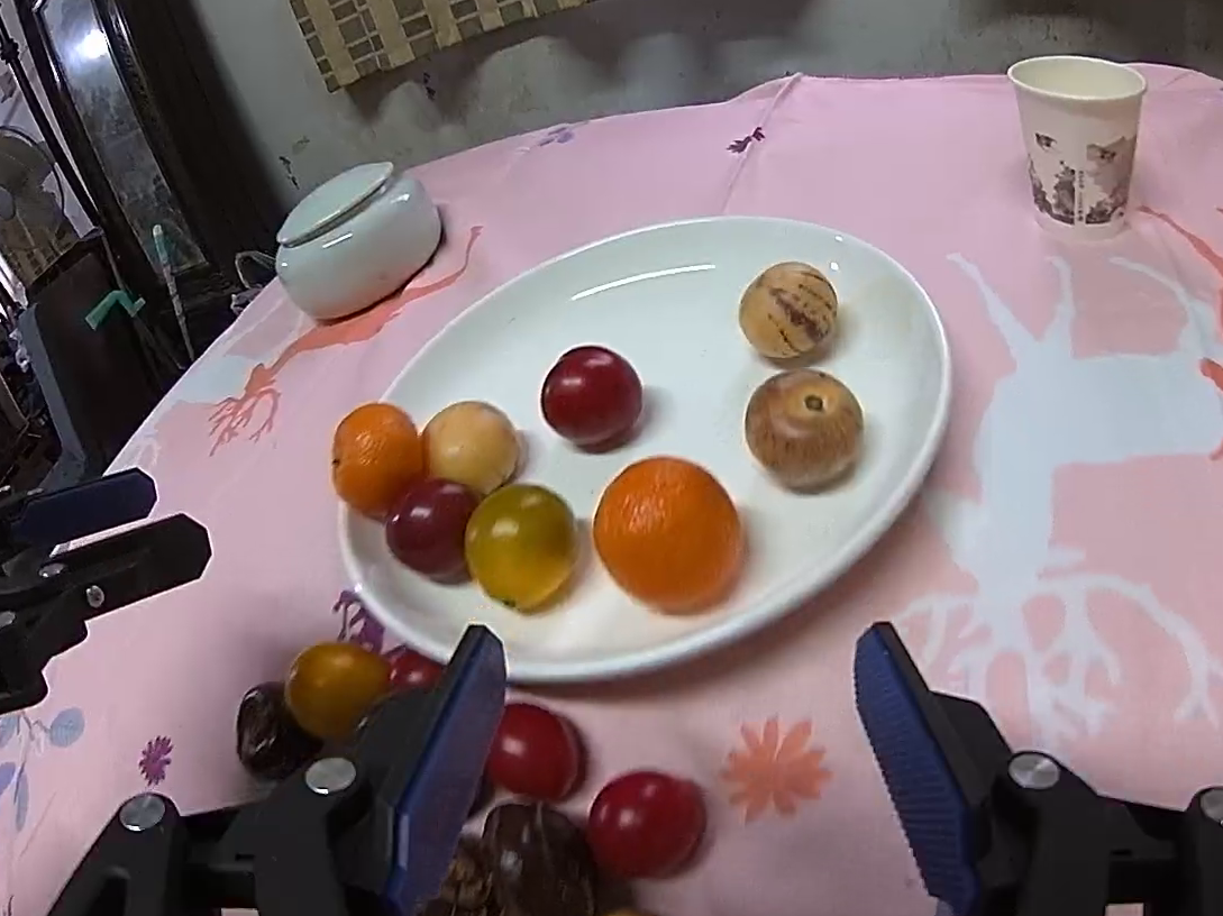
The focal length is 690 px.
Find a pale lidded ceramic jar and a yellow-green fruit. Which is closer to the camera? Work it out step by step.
Pale lidded ceramic jar: at (359, 241), depth ≈ 44.5 cm
Yellow-green fruit: at (520, 544), depth ≈ 22.0 cm
Depths: 22.0 < 44.5
Closer: yellow-green fruit
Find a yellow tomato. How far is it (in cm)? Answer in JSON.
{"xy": [337, 687], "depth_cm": 21.1}
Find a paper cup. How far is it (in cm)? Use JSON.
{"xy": [1078, 146], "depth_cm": 26.3}
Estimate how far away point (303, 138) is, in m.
1.217
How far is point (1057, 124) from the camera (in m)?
0.261
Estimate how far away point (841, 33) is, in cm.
83.3
